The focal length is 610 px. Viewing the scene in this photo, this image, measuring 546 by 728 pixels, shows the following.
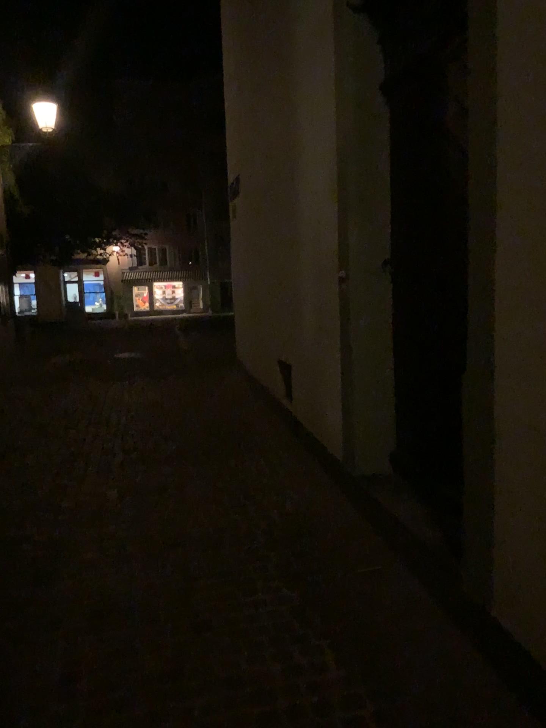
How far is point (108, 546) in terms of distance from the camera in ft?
10.8

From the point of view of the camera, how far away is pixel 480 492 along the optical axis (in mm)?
2188

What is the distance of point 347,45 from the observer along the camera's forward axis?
3.66m

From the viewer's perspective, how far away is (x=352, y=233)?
3662 millimetres

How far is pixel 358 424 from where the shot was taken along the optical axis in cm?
376

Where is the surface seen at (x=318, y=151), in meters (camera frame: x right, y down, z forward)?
(0.31, -1.36, 4.02)

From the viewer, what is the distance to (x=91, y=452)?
16.3 feet

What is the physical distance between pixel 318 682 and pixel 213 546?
1.18 meters

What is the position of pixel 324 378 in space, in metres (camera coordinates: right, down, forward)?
(0.37, 0.16, 4.28)

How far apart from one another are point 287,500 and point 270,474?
49 cm

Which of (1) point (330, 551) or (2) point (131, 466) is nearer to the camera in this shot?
(1) point (330, 551)

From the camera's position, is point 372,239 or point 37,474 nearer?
point 372,239

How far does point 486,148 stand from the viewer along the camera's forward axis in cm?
207

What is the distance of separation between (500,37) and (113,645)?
8.55 feet

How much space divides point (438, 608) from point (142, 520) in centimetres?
181

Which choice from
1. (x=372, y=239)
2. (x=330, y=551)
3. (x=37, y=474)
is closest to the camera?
(x=330, y=551)

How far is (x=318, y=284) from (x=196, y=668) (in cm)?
271

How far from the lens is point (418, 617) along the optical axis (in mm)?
2510

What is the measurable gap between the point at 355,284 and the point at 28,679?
8.47 feet

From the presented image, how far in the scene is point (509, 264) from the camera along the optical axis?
78.7 inches

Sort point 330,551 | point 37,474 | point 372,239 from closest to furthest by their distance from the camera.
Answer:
point 330,551, point 372,239, point 37,474

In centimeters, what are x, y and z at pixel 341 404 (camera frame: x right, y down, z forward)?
(45, 31, 390)
